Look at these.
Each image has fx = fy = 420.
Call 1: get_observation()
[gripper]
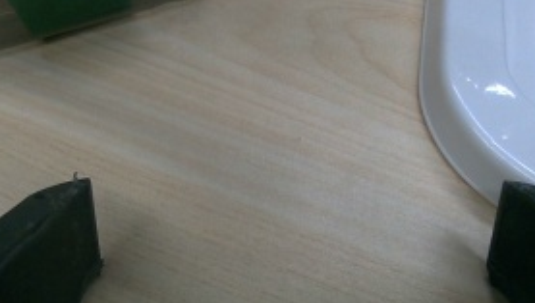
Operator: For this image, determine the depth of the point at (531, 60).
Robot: 11.7 cm
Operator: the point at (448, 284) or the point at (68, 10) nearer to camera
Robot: the point at (448, 284)
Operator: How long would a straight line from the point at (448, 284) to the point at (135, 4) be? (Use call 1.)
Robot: 12.1 cm
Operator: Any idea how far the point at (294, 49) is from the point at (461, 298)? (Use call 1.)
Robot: 8.1 cm
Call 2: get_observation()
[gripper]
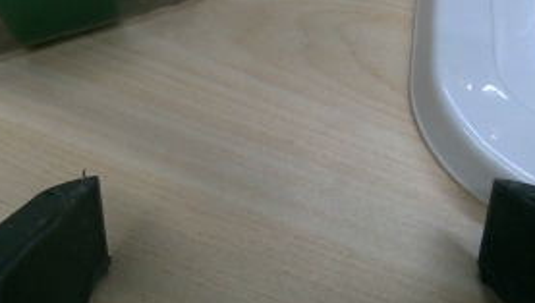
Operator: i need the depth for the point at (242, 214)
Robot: 10.3 cm
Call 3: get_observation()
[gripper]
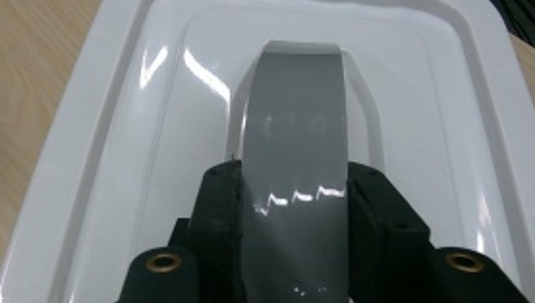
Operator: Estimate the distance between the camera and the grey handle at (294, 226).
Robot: 9.3 cm
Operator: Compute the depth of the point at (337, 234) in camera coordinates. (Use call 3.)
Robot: 9.3 cm
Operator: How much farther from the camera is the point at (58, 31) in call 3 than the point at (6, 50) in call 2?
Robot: 20.3 cm
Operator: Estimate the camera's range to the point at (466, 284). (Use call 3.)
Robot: 6.6 cm
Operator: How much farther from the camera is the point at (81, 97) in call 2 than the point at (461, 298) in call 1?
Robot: 2.7 cm
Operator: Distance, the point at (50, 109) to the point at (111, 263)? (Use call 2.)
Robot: 5.1 cm
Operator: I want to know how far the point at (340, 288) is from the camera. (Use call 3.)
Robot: 9.0 cm
